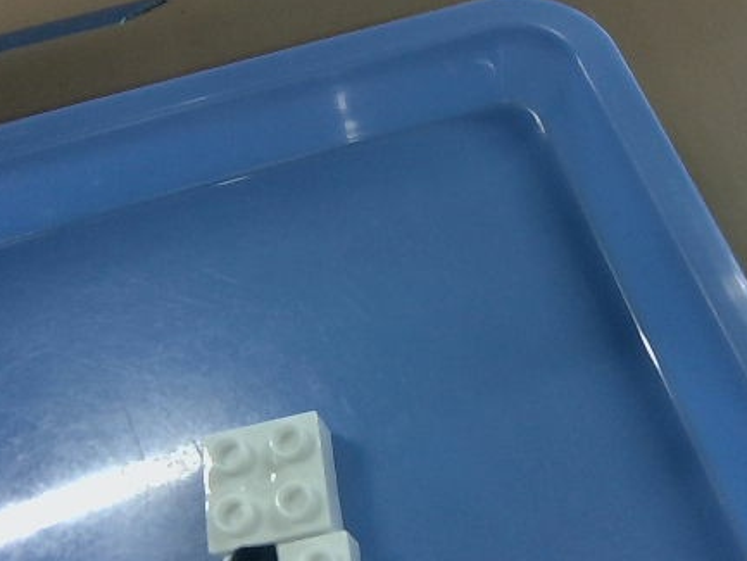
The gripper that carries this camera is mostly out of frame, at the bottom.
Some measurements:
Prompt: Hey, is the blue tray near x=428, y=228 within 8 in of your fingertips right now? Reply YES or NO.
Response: YES.

